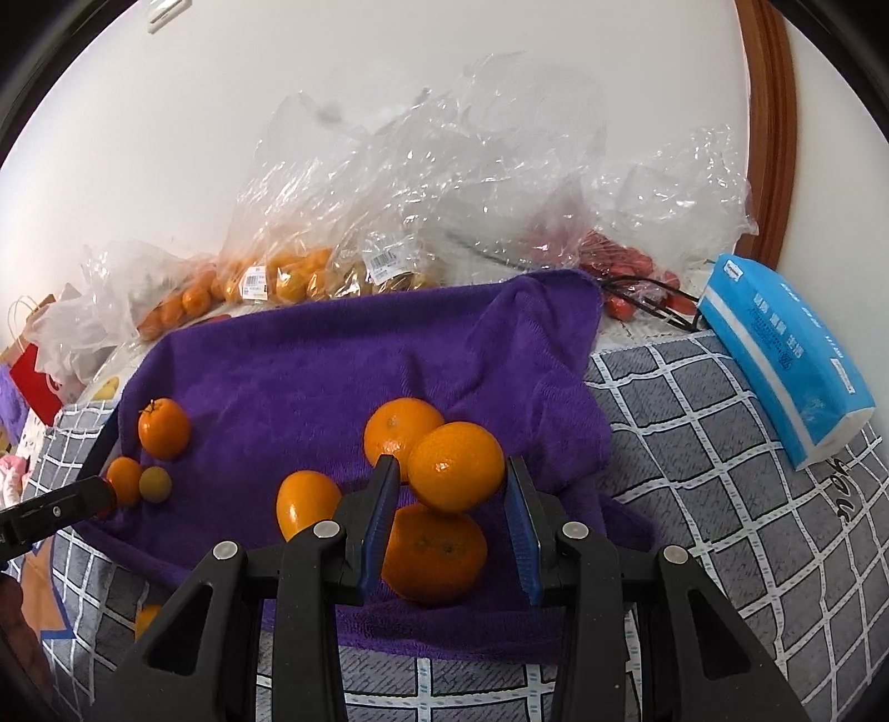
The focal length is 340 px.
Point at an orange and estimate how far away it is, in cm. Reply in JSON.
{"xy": [458, 465], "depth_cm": 10.2}
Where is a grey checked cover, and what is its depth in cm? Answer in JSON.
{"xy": [671, 397], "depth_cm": 17.9}
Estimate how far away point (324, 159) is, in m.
0.281
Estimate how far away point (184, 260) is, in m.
0.311
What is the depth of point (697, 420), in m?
0.162
